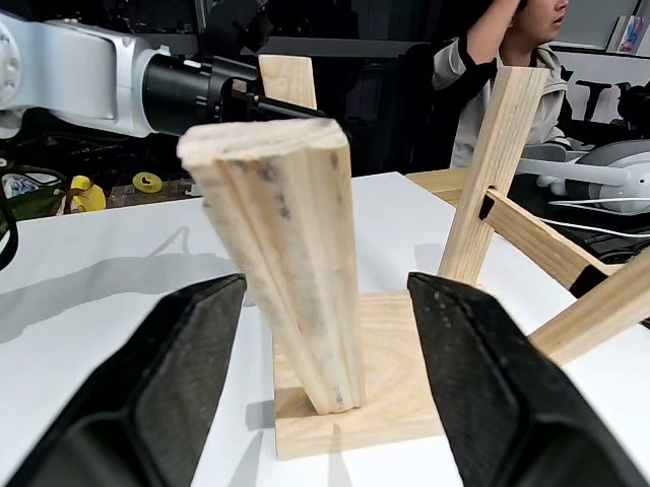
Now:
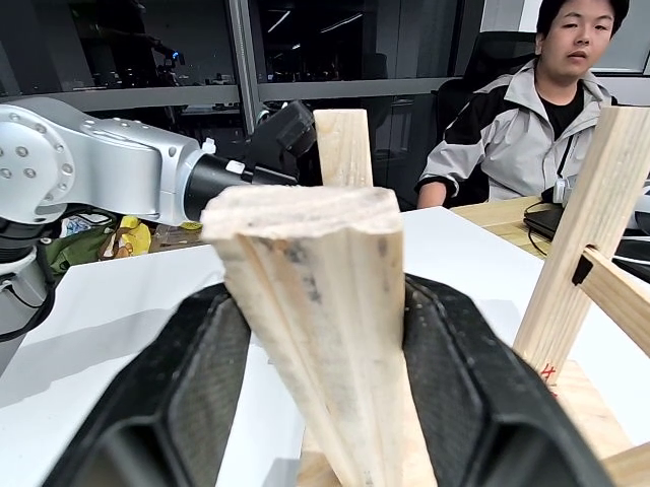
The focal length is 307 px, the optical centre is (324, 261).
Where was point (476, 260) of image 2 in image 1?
[421, 220]
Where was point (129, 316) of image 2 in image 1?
[92, 265]
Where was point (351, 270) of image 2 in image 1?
moved
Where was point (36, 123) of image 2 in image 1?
out of view
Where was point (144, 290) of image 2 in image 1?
[106, 242]
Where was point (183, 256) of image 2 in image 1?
[145, 211]
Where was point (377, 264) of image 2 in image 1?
moved
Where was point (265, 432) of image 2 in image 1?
hidden
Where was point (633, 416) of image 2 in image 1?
hidden
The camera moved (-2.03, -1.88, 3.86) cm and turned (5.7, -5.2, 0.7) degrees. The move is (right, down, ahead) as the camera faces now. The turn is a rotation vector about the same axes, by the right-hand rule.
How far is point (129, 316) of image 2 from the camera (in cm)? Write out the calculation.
In image 1: (92, 265)
Lens distortion: small
Corrected for the turn = (92, 265) rotated by (-5.7, 5.2, -0.7) degrees = (132, 297)
Parallax in y = 297 - 316 = -19 px
Pixels from centre = 297 - 261 = 36 px
Depth = (focal length * move down - pixels from centre * move ahead) / parallax = (307 * (-1.88) - 36 * 3.86) / (-19) = (-577.16 - 138.96) / (-19) = -716.12 / (-19) = 37.7 cm
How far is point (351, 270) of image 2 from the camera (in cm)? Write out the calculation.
In image 1: it moved, so can't triangulate
Depth ~ 7.1 cm
